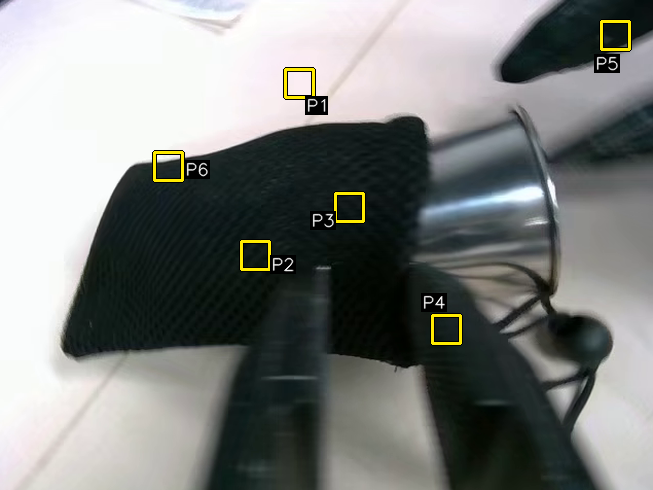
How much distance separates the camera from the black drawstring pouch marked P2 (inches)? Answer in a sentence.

Along the camera's viewing axis, the black drawstring pouch marked P2 is 4.6 in out.

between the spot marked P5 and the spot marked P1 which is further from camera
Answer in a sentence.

Between the spot marked P5 and the spot marked P1, the object deeper in the scene is the spot marked P1.

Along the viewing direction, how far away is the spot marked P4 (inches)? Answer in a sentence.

The spot marked P4 appears at a camera distance of 2.8 in.

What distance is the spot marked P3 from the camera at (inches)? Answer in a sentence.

Measured from the camera, the spot marked P3 is 4.1 in away.

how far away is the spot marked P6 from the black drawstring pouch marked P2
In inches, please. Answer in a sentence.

The segment joining the black drawstring pouch marked P2 and the spot marked P6 has a length of 3.3 in.

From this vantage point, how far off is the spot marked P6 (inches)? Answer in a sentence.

The distance between the lens and the spot marked P6 is 6.9 in.

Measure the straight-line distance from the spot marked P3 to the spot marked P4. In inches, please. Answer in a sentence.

The real-world distance between the spot marked P3 and the spot marked P4 is approximately 1.7 in.

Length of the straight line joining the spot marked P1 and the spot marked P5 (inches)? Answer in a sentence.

A string stretched from the spot marked P1 to the spot marked P5 would measure 5.9 in.

